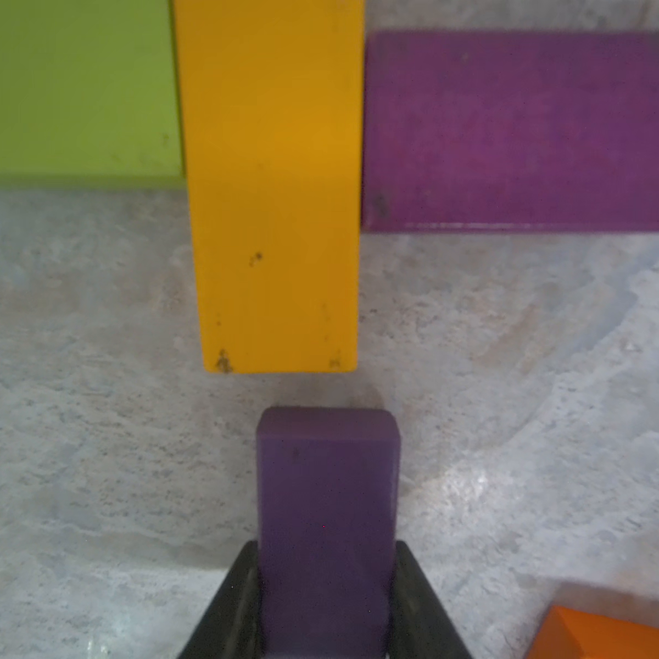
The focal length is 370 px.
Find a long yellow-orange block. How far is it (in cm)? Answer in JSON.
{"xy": [269, 58], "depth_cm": 5.6}
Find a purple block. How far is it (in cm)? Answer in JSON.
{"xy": [526, 131], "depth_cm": 6.1}
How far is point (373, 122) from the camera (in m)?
0.060
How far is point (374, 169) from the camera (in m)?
0.062
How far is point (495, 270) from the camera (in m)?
0.078
